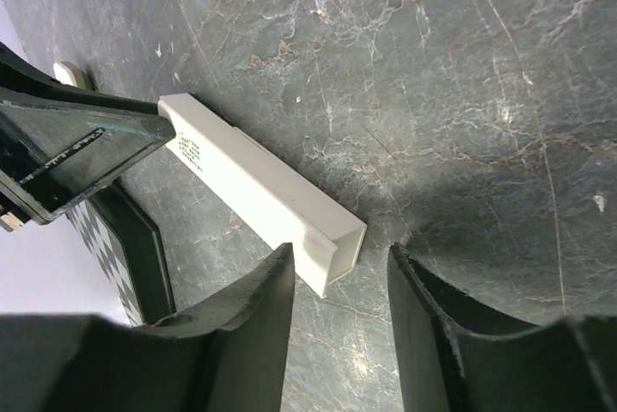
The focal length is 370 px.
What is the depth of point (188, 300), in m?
0.406
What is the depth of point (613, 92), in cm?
8.7
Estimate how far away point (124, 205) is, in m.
0.416
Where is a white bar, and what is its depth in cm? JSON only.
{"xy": [279, 204], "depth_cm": 16.0}
